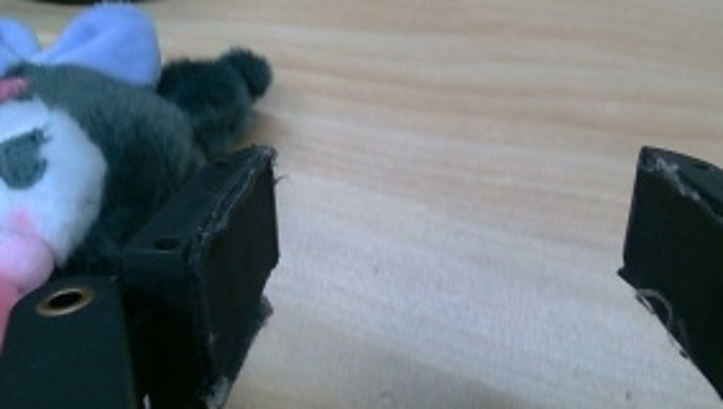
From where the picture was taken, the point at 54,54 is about 13 cm away.
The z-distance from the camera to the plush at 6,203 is 10 cm.
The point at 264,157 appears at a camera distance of 10 cm.
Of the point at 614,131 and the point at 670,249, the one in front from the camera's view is the point at 670,249.
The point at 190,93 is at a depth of 14 cm.
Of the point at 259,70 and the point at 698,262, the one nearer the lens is the point at 698,262.
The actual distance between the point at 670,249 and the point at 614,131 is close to 10 cm.
